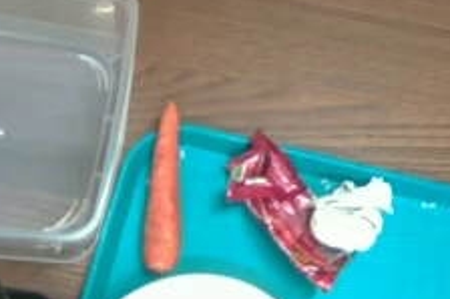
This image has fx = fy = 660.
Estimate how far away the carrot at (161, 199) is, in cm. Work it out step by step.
Physical size ≈ 11.7 cm
Endpoints: (161, 117), (161, 271)
Size in the image = 271 - 117 = 154 px
Depth = focal length · physical size / size in the image = 660 · 11.7 / 154 = 50.1 cm
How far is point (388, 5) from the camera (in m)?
0.640
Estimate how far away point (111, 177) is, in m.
0.501
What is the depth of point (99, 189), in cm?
49.5
